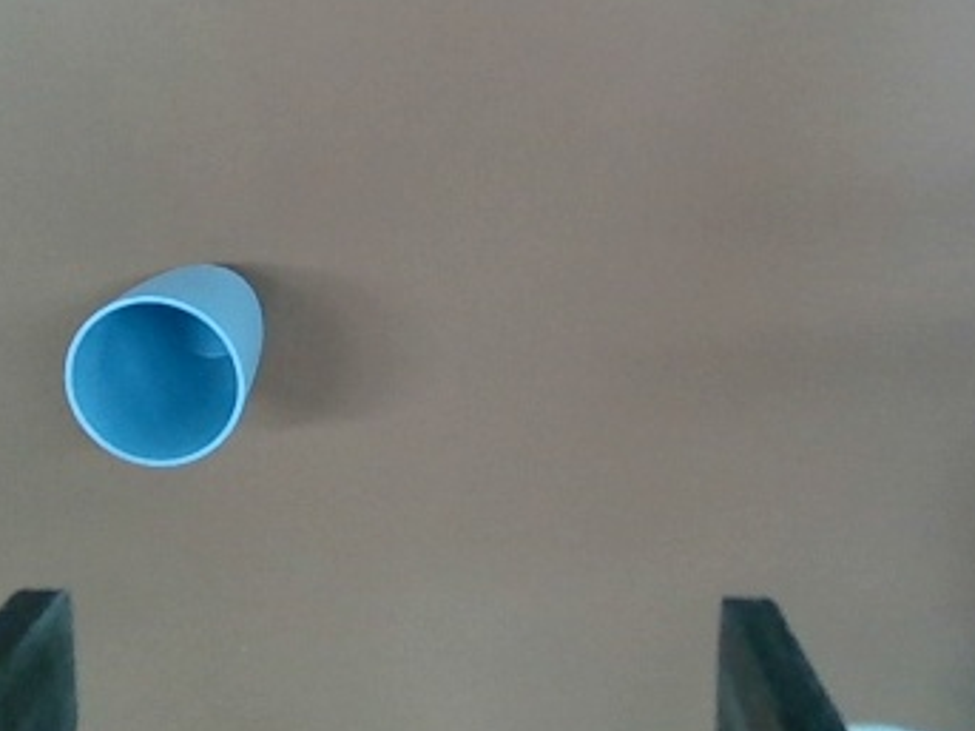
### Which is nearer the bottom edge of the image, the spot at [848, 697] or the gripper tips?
the spot at [848, 697]

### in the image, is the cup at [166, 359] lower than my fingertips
no

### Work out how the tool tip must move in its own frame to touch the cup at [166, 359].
0.143 metres left, 0.054 metres down and 0.388 metres forward

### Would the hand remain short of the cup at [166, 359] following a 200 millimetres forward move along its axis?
yes

